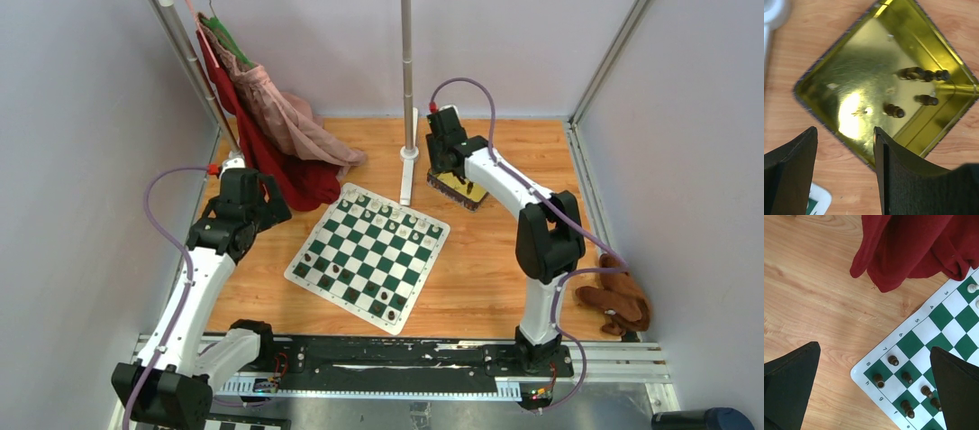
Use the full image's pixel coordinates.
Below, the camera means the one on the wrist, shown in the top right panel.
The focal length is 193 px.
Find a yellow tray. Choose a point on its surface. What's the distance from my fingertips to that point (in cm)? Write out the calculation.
Where the fingertips would meet: at (844, 131), depth ≈ 14.9 cm
Yellow tray: at (861, 62), depth ≈ 25.7 cm
Forward = object depth - fingertip depth = 25.7 - 14.9 = 10.8 cm
Right of the fingertips ≈ 1.8 cm
Down from the fingertips ≈ -7.7 cm
Straight-line distance = √(forward² + right² + down²) = √(10.8² + 1.8² + (-7.7)²) = 13.4 cm
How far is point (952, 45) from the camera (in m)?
0.28
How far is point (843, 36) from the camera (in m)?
0.20
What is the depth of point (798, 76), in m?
0.25
